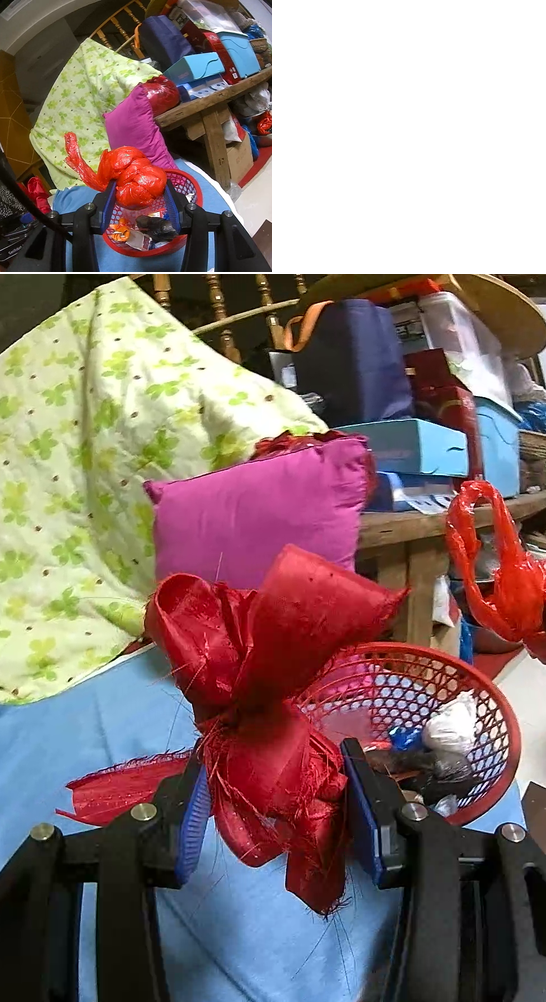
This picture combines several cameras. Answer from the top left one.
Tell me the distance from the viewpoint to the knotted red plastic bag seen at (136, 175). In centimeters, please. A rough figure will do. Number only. 11
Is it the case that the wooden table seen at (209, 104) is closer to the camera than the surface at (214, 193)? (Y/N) N
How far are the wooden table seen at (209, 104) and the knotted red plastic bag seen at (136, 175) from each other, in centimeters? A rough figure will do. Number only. 48
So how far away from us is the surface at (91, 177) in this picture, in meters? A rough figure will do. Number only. 0.14
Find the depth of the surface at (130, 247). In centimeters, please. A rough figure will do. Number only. 19
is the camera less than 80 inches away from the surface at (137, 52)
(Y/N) Y
